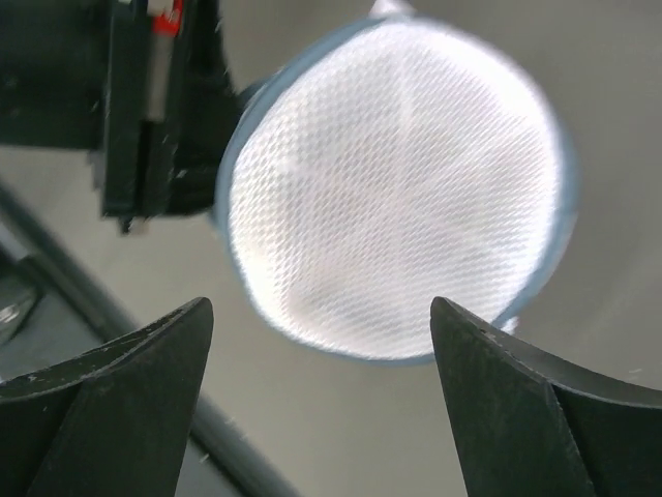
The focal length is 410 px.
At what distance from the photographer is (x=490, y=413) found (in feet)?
0.32

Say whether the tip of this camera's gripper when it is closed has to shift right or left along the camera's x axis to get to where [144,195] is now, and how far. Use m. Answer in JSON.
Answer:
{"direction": "left", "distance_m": 0.067}

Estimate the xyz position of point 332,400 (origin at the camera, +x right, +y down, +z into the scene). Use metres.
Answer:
(0.001, 0.119, 0.324)

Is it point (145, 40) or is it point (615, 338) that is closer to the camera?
point (145, 40)

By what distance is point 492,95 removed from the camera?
168 millimetres

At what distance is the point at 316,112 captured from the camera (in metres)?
0.15

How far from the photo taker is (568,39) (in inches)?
11.28

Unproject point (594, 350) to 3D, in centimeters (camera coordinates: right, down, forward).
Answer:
(18.2, 6.8, 27.6)

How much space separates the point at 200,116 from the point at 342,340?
4.66 inches

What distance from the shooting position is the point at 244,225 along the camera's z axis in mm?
168

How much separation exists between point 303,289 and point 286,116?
0.250 ft

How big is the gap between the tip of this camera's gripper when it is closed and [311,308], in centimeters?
4.2

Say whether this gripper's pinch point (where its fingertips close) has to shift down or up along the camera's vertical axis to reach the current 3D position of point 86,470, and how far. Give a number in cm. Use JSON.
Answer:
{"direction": "down", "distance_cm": 1.8}

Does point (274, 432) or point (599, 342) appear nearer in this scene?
point (599, 342)

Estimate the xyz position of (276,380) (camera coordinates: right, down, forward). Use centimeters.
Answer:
(-4.5, 10.7, 33.7)

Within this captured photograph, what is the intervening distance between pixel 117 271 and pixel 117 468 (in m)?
0.34

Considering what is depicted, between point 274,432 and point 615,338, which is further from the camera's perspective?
point 274,432

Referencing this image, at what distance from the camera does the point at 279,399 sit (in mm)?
336

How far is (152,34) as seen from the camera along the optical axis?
0.402ft

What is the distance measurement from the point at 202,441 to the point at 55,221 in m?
0.26

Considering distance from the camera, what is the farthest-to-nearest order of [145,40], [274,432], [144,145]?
[274,432], [144,145], [145,40]

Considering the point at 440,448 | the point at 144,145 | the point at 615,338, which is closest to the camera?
the point at 144,145

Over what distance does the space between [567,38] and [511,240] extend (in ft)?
0.66

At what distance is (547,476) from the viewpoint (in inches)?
2.83

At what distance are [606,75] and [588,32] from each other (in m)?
0.03

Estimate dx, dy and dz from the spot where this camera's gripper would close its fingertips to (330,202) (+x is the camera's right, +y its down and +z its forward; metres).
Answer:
(0.004, -0.041, 0.024)

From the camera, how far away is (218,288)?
354mm
